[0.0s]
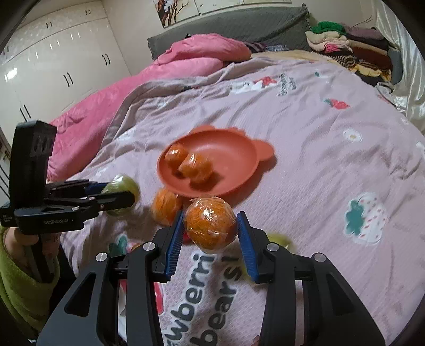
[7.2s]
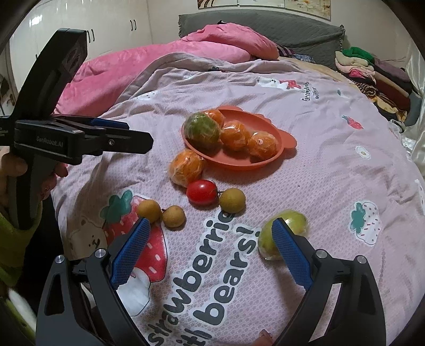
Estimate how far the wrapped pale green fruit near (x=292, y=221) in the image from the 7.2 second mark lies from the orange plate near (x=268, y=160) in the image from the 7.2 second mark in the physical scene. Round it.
8 cm.
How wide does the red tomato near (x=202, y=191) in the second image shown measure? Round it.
3 cm.
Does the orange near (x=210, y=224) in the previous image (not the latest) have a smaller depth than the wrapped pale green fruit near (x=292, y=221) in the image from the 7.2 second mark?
Yep.
